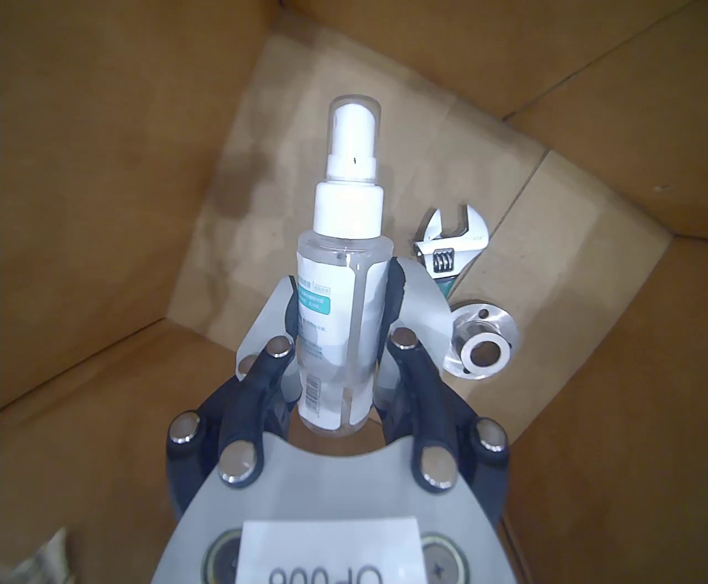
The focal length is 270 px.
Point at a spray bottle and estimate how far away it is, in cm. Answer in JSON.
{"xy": [345, 254], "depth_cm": 9.6}
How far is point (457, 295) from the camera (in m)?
0.18
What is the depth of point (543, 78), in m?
0.10
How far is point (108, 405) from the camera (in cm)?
12.2
